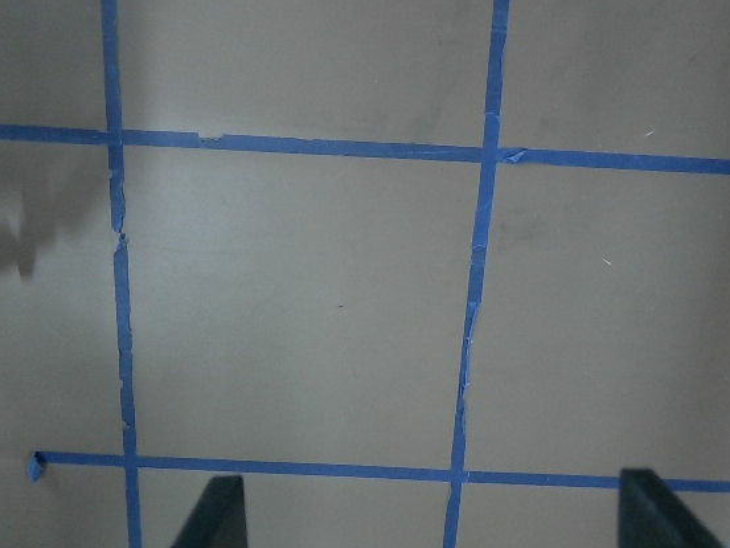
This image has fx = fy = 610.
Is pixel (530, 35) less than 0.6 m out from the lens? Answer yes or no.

Yes

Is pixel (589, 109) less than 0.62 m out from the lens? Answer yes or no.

Yes

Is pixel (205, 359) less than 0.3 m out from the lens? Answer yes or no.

No

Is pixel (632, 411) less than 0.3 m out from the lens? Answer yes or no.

No

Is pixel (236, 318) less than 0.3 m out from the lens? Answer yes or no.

No

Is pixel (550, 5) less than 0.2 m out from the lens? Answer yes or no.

No

